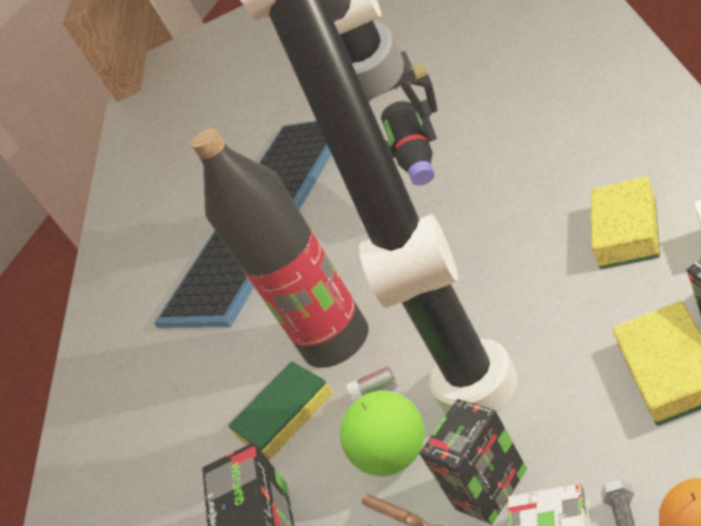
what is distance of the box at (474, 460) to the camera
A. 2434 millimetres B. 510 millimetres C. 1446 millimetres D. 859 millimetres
D
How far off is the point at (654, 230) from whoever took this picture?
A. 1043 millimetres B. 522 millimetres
A
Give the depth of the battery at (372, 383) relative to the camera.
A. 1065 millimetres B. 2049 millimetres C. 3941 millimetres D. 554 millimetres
A
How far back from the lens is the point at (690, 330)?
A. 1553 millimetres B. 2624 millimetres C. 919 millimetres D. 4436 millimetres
C
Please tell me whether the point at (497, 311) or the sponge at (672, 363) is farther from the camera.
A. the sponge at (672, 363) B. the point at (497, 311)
B
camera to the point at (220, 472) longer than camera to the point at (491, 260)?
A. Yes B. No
B
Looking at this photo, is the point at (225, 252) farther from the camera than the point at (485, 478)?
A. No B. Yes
B
